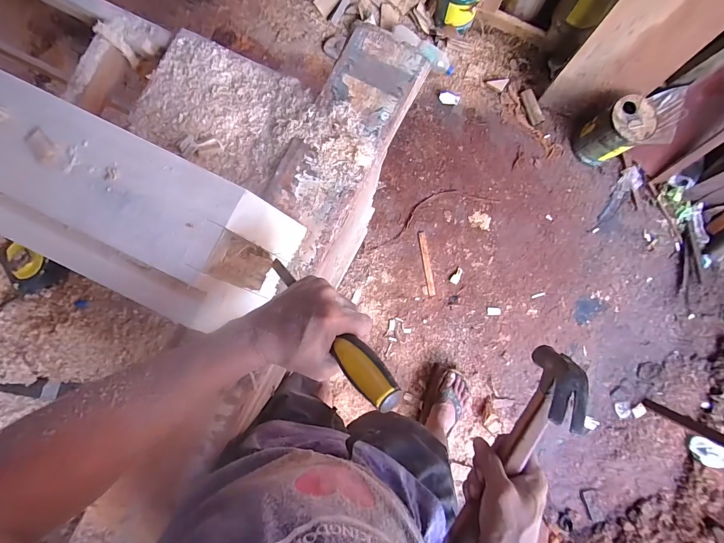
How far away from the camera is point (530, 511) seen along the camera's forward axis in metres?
0.349

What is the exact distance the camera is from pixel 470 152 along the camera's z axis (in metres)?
1.403

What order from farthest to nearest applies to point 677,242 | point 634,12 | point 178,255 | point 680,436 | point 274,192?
point 677,242 > point 680,436 > point 634,12 > point 274,192 > point 178,255

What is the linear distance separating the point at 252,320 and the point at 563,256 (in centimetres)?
137.0

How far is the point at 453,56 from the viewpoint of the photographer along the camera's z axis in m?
1.429

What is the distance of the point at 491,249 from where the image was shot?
1.342 meters

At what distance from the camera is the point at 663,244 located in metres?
1.418

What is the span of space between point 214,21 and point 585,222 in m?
1.726

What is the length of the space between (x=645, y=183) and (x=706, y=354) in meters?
0.741

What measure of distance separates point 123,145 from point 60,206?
0.099 metres

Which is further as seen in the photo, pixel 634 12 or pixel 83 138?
pixel 634 12

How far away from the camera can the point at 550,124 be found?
144.1cm

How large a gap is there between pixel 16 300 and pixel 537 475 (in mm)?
702

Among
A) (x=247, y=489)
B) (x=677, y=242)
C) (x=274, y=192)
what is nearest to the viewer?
(x=247, y=489)

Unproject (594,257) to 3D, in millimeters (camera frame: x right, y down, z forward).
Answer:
(931, -56, 1381)

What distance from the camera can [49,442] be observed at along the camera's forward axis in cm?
23.7

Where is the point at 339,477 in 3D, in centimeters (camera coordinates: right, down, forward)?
(-2.3, 20.8, 34.7)

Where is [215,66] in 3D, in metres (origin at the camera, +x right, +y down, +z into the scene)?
(-0.224, -0.314, 0.527)

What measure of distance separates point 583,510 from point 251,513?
1469 millimetres

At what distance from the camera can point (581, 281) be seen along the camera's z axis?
1.358 m

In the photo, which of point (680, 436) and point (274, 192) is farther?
point (680, 436)

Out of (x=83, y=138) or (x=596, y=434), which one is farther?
(x=596, y=434)

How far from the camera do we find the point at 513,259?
134.4 cm
